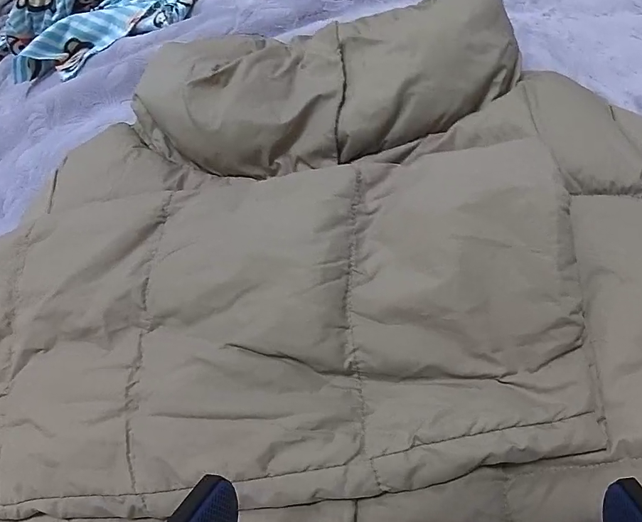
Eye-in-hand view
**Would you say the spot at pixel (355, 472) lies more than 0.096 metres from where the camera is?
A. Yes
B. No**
A

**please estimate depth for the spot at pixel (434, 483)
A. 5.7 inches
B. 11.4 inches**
A

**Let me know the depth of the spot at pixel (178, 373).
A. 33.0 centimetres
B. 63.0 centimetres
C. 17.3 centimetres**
C

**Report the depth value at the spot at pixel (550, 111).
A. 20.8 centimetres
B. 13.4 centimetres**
A

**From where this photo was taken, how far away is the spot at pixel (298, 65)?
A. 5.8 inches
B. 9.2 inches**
B

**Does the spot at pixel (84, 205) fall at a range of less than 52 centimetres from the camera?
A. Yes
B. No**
A

